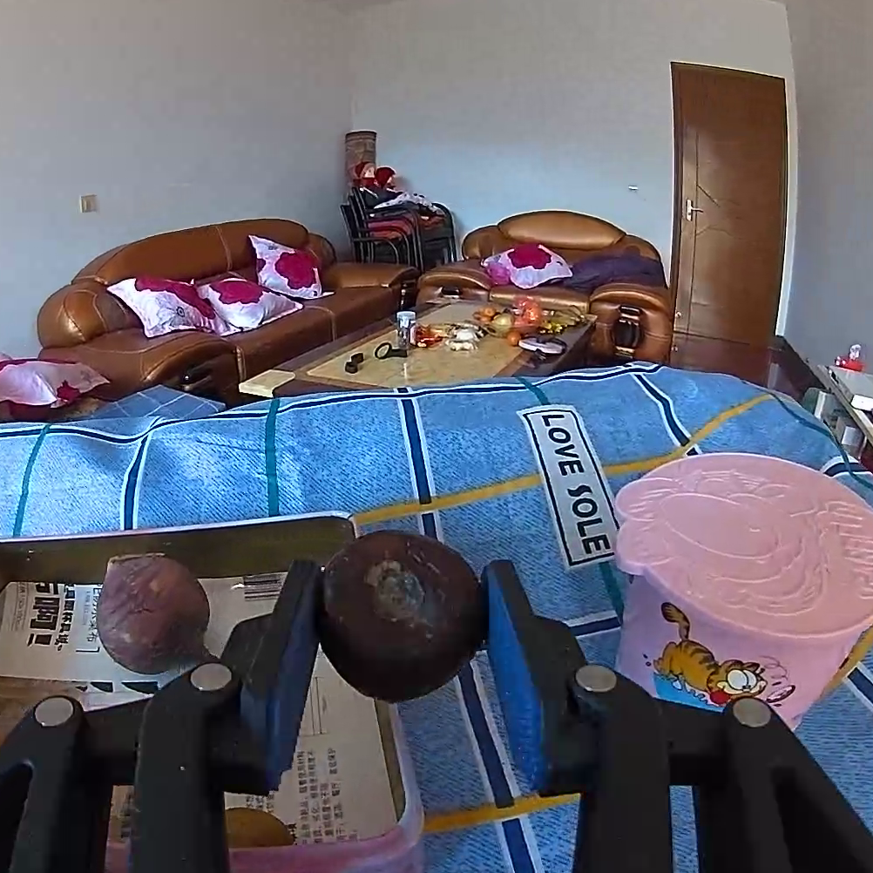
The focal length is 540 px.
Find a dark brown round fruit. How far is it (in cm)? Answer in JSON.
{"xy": [402, 625], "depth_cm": 10.0}
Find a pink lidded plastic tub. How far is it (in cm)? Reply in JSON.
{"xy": [754, 586], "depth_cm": 12.2}
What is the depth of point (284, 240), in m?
3.17
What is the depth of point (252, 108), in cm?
303.3
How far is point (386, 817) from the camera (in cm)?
14.0
